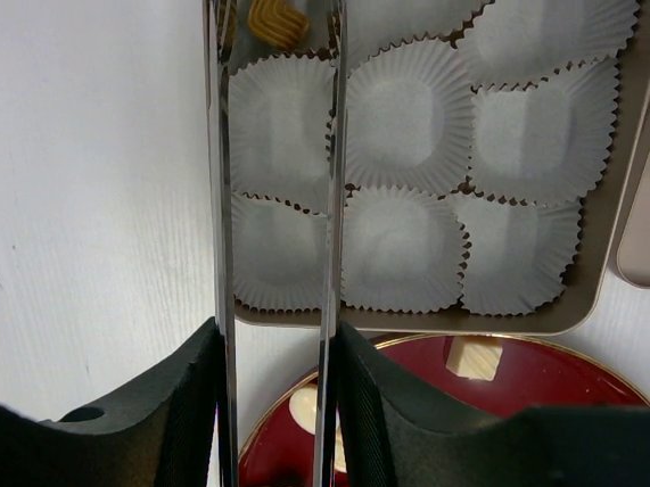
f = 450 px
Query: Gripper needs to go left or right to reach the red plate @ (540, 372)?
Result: Right
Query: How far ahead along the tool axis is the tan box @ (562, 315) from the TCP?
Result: 0.045 m
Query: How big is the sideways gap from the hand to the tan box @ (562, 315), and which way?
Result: 0.144 m right
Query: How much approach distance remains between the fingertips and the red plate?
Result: 0.049 m
